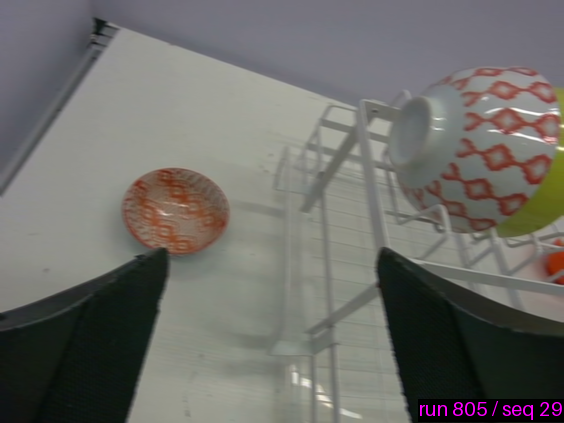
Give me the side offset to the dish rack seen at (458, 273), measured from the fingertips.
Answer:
right by 126 mm
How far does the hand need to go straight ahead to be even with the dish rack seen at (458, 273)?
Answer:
about 45 mm
